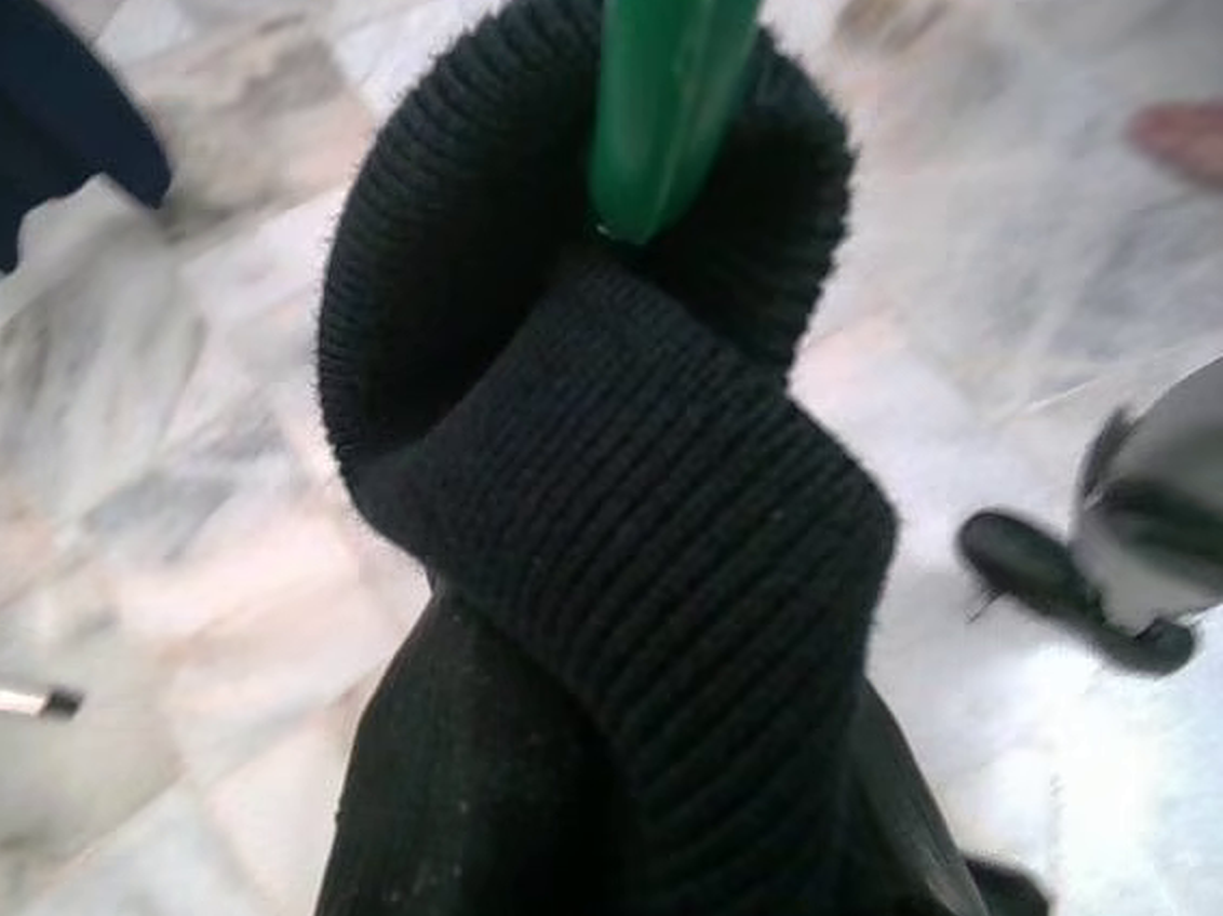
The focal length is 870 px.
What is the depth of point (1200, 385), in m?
0.334
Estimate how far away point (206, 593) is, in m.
0.867
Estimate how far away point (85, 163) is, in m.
0.823
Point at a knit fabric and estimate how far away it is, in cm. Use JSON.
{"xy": [562, 420], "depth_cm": 5.9}
